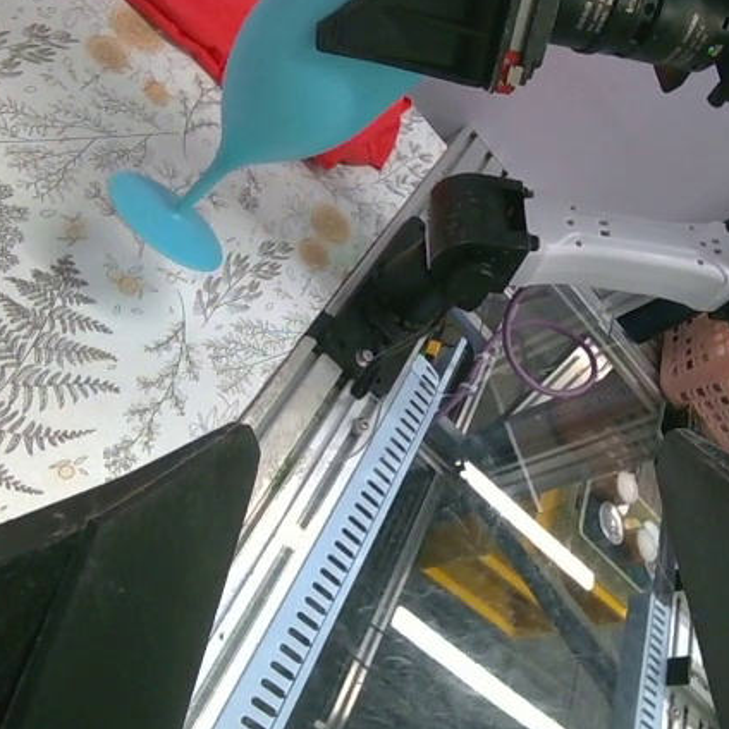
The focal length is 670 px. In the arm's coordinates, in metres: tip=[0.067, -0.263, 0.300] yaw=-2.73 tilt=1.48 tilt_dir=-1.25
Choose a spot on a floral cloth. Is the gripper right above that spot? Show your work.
Floral cloth: at (73, 356)
Going straight down, the gripper lands at: (36, 619)
Error right in the image ≈ -0.025 m, ignoring height (the point only appears right of the landing spot because of the viewpoint)
Error up in the image ≈ 0.140 m
Image right, in the arm's axes = (cos(yaw), sin(yaw)) = (cos(-2.73), sin(-2.73)) = (-0.916, -0.400)
Image up, in the arm's axes = (-sin(yaw), cos(yaw)) = (0.400, -0.916)
Move = error right × image right + error up × image up = -0.025 × (-0.916, -0.400) + 0.140 × (0.400, -0.916) = (0.079, -0.118) m
New position = tip + move = (0.067, -0.263) + (0.079, -0.118) = (0.146, -0.381) m
Distance to move = √(0.079² + (-0.118)²) = 0.142 m
Lined up (within 0.02 m)? 0.142 ≥ 0.02, so no
